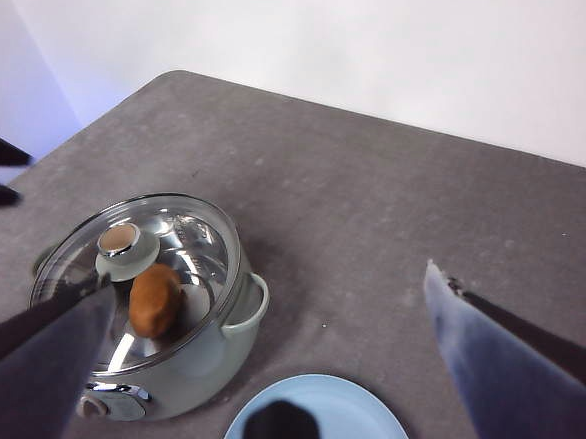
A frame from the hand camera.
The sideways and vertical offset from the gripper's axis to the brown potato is 13.2cm left and 21.3cm down.
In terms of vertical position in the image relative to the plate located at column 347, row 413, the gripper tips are further up.
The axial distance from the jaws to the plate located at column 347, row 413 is 25.6cm.
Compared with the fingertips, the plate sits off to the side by 8.0cm right.
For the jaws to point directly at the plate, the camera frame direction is down.
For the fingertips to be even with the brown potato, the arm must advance 32.1cm.
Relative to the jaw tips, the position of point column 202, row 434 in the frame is lower.
